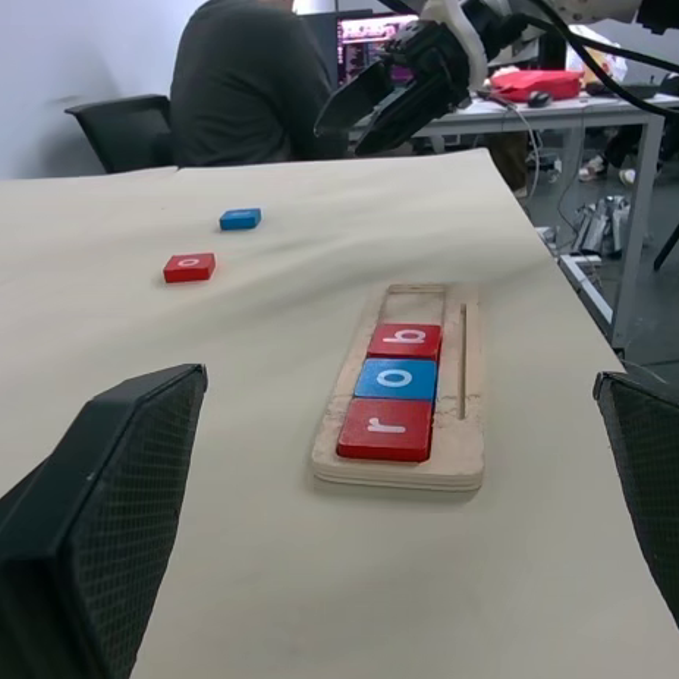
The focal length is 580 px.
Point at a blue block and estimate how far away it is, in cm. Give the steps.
Position in the image: (405, 379)
Edge pixels: (358, 379), (436, 379)
Apparent size = 436 - 358 = 78 px
Physical size ~ 3.0 cm
Depth = focal length * physical size / apparent size = 580 * 3.0 / 78 = 22.3 cm
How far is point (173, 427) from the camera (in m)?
0.09
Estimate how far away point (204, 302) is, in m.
0.34
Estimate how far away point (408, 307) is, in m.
0.30
